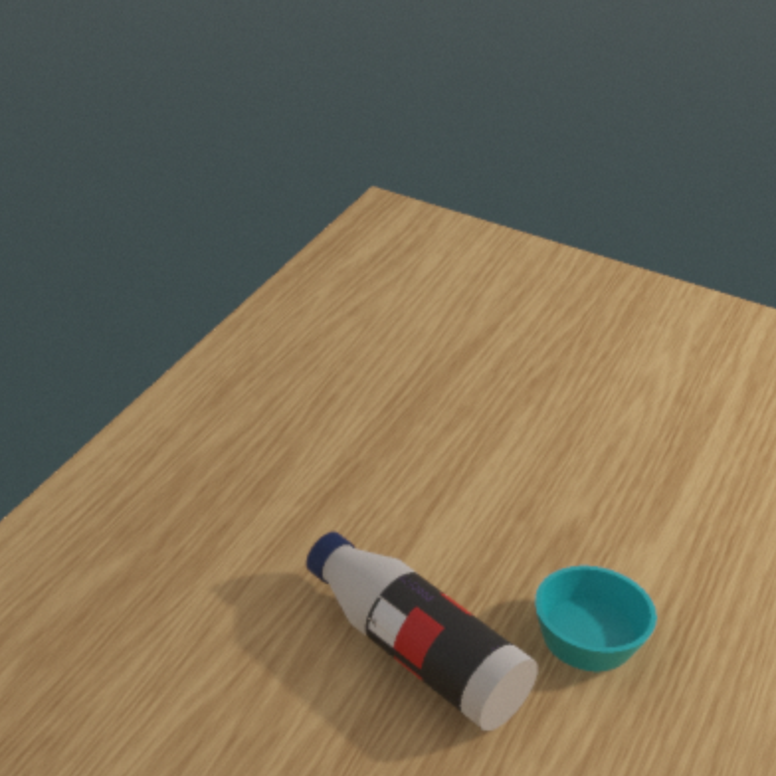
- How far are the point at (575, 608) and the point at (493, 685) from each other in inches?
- approx. 4.9 inches
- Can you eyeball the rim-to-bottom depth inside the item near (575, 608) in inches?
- approx. 0.8 inches
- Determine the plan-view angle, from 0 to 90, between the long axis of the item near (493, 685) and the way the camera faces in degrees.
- approx. 48°
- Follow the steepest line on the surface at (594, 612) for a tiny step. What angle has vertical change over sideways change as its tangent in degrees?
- approx. 1°
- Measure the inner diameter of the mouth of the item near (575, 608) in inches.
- approx. 2.7 inches
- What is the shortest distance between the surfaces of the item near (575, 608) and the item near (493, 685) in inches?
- approx. 1.2 inches
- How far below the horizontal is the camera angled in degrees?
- approx. 35°
